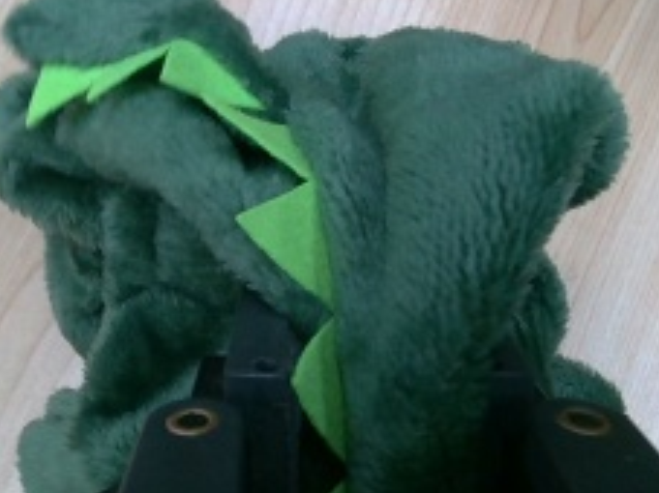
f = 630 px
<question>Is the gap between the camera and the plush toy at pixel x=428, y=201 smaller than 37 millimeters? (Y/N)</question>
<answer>N</answer>
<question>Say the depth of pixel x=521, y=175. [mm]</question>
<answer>It's about 80 millimeters away.</answer>
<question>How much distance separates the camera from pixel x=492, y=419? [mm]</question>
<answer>Roughly 80 millimeters.</answer>
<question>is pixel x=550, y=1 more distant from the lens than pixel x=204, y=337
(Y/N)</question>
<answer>Y</answer>
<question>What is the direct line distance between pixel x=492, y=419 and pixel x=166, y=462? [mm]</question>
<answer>41 millimeters</answer>
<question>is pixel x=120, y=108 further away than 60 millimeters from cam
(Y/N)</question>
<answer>Y</answer>
